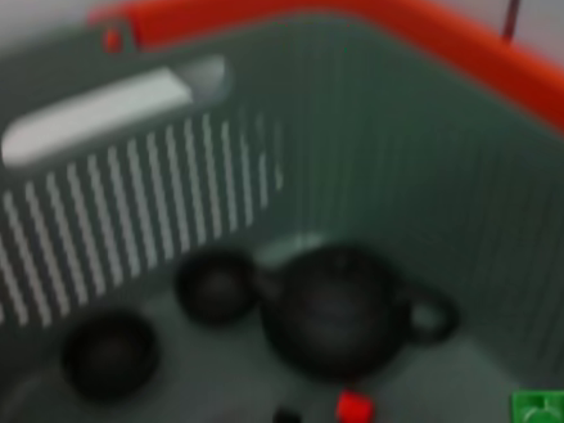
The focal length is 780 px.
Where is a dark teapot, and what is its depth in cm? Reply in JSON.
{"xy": [338, 313], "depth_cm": 40.8}
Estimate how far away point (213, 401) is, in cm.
40.8
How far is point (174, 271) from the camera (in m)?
0.452
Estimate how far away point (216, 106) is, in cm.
40.6
